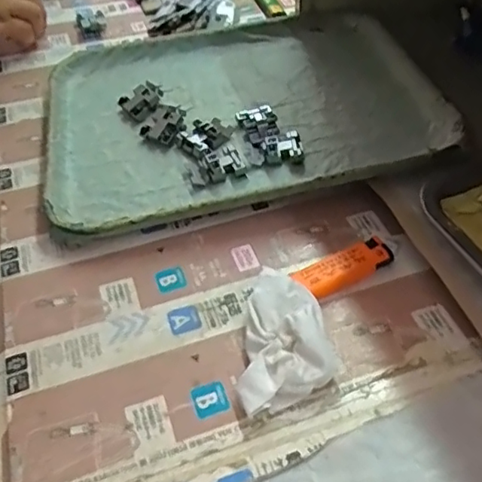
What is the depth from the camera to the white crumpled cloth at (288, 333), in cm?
35.7
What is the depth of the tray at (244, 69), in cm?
53.9
